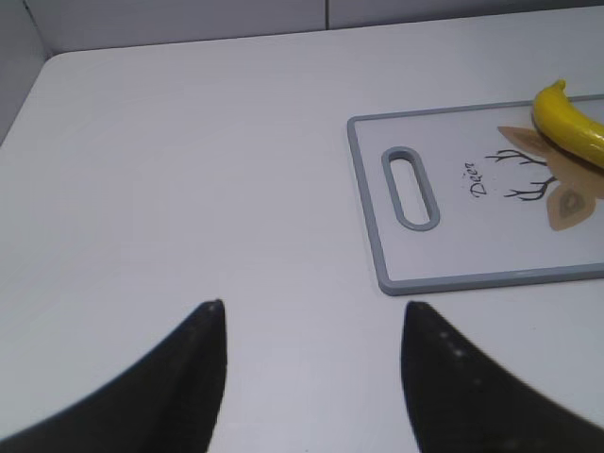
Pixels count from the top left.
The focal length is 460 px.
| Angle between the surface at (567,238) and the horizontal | 1 deg |
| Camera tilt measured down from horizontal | 51 deg |
